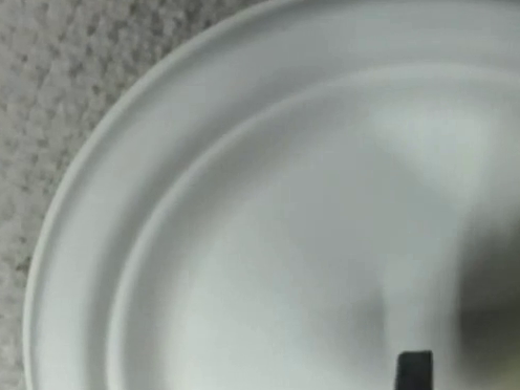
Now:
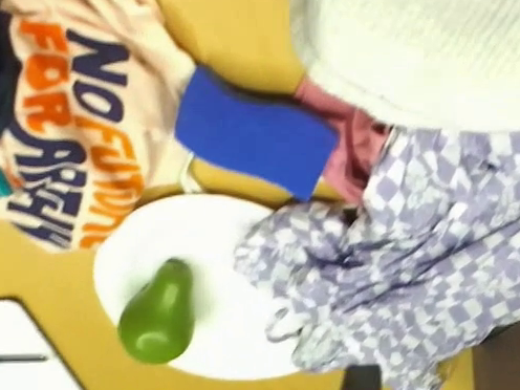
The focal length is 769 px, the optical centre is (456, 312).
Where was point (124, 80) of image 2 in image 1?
out of view
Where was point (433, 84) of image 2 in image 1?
out of view
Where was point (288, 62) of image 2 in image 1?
out of view
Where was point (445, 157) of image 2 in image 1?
out of view
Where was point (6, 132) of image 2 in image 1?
out of view
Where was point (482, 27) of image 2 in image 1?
out of view
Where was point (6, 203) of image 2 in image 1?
out of view
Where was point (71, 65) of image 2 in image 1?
out of view
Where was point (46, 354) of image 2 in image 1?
out of view
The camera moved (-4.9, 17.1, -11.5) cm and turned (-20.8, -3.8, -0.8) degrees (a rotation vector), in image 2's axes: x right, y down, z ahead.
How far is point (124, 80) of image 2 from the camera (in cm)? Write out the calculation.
Same point in image 1: out of view, so can't triangulate
Depth by eye ≈ 51.5 cm
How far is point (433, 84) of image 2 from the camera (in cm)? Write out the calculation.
Same point in image 1: out of view, so can't triangulate
Depth by eye ≈ 38.3 cm
